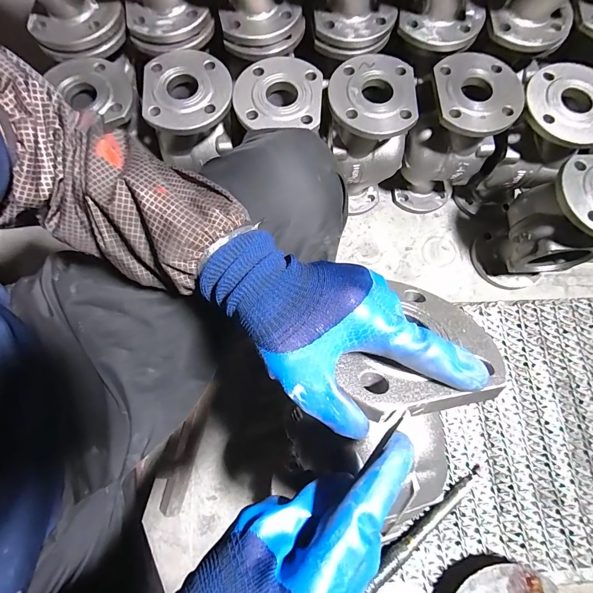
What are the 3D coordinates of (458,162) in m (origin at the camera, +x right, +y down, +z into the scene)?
(0.310, -0.255, 0.641)

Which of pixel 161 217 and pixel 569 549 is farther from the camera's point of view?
pixel 569 549

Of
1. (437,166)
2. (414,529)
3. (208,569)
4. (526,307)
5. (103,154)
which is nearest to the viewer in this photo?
(208,569)

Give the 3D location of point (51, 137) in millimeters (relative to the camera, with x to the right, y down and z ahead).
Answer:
(-158, -103, 217)

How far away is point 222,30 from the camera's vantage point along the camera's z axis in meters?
0.565

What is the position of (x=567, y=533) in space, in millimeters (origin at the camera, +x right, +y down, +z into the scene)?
(375, 328, 465)

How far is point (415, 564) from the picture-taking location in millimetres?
453

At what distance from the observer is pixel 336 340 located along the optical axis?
0.654 feet

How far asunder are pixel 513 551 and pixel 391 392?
1.454 ft

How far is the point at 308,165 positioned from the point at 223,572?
275 mm

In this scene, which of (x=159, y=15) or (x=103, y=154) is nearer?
(x=103, y=154)

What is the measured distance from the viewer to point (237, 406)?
68.5 cm

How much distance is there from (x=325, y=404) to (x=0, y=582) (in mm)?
202

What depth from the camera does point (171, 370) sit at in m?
0.353

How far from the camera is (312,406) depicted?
20.6cm

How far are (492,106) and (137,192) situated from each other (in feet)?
1.920

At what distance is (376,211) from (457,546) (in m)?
0.638

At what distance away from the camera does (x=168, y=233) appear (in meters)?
0.211

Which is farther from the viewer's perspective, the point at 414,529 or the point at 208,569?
the point at 414,529

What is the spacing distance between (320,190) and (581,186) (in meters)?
0.488

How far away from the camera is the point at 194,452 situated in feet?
2.100

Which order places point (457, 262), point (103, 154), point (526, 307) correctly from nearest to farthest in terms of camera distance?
point (103, 154)
point (526, 307)
point (457, 262)

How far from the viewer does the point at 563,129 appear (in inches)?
21.19
